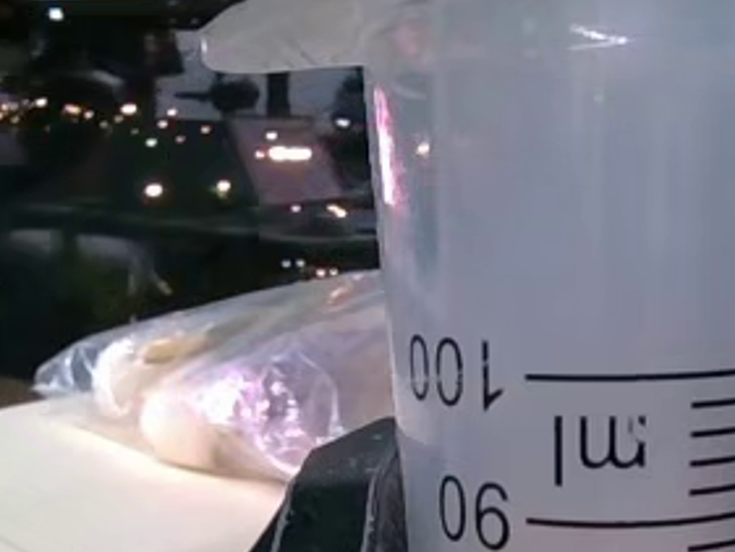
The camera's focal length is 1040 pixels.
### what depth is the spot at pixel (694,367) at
67 mm

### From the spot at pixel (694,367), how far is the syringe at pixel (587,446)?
9 mm

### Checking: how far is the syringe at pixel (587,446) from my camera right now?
67 mm

